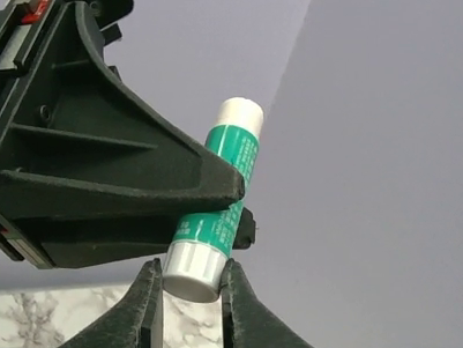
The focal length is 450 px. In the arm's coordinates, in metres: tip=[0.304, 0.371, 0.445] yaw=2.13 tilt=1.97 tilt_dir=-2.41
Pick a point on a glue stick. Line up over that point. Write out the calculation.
Glue stick: pixel (199, 251)
Where the gripper would land: (199, 273)
Offset right in the picture ~ -0.004 m
Offset up in the picture ~ -0.008 m (measured in the arm's xy plane; from this camera angle, the point appears above the landing spot)
Picture right, in the arm's axes = (cos(yaw), sin(yaw)) = (cos(2.13), sin(2.13)) = (-0.531, 0.848)
Picture up, in the arm's axes = (-sin(yaw), cos(yaw)) = (-0.848, -0.531)
Move = offset right * picture right + offset up * picture up = -0.004 * (-0.531, 0.848) + (-0.008) * (-0.848, -0.531) = (0.009, 0.001) m
New position = tip + move = (0.304, 0.371) + (0.009, 0.001) = (0.313, 0.372) m
Length of the move = sqrt(0.009**2 + 0.001**2) = 0.009 m
Lined up to begin with (within 0.02 m)? 0.009 < 0.02, so yes
